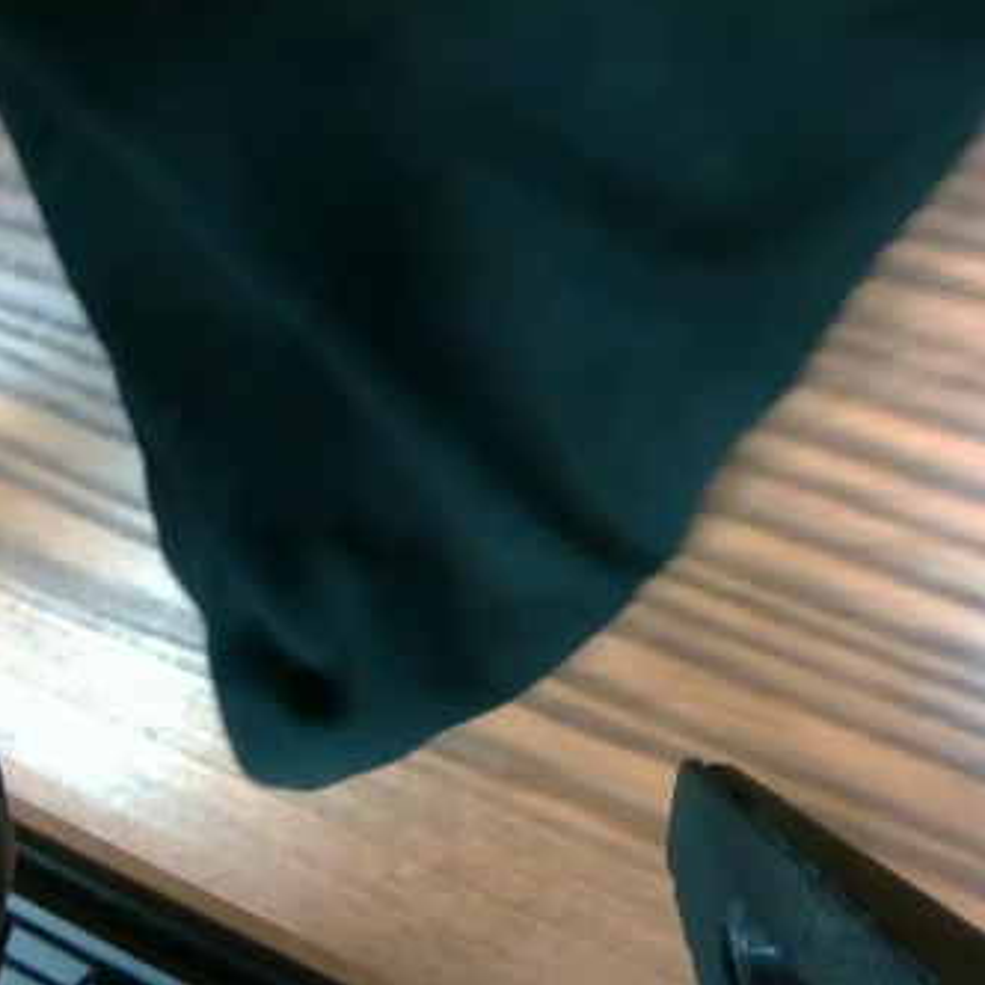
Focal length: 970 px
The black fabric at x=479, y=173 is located nine centimetres from the end effector's fingertips.
